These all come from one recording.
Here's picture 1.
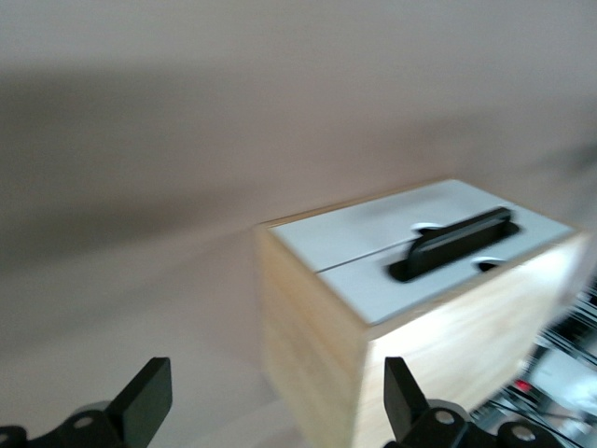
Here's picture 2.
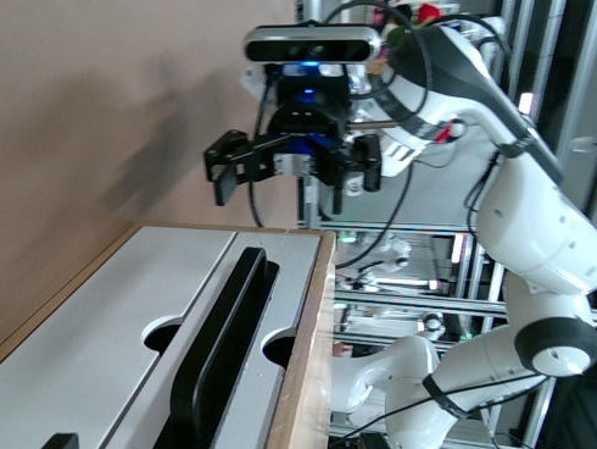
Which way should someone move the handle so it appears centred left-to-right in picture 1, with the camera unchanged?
left
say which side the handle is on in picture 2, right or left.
left
